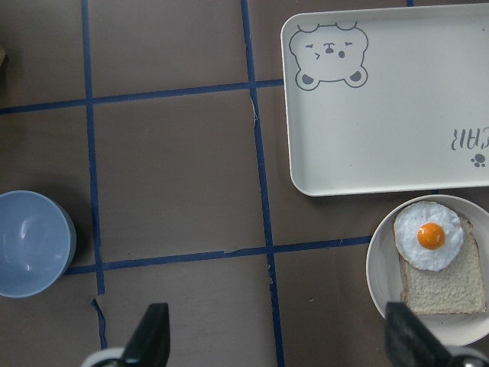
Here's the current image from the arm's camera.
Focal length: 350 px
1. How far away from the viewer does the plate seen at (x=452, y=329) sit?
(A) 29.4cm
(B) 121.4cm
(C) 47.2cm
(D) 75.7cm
C
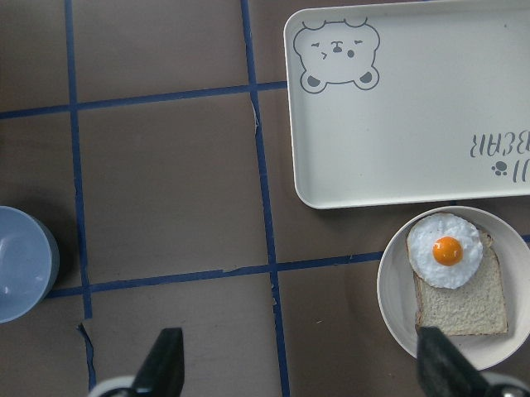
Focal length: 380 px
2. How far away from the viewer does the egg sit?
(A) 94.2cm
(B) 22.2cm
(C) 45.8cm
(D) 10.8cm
C
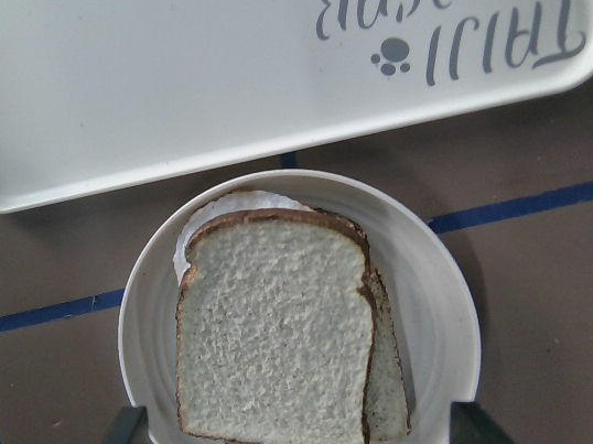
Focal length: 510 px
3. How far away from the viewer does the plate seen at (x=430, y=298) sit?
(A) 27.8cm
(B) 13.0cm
A
